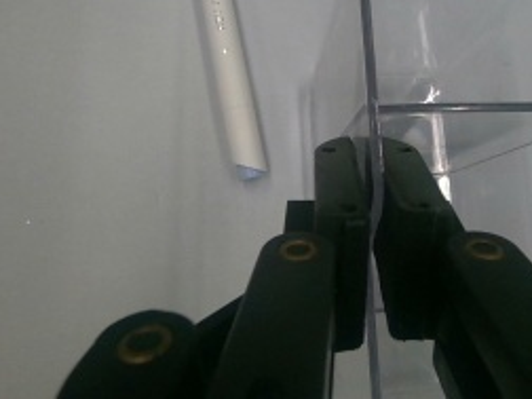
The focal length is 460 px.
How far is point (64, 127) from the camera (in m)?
0.18
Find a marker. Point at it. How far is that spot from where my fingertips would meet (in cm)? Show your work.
Where the fingertips would meet: pixel (347, 180), depth ≈ 11.2 cm
Marker: pixel (214, 5), depth ≈ 18.6 cm
Ahead = object depth − fingertip depth = 18.6 − 11.2 = 7.4 cm
Right of the fingertips ≈ -4.8 cm
Down from the fingertips ≈ -6.6 cm
Straight-line distance = √(ahead² + right² + down²) = √(7.4² + (-4.8)² + (-6.6)²) = 11.0 cm
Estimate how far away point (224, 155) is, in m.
0.19
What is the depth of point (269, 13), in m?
0.20
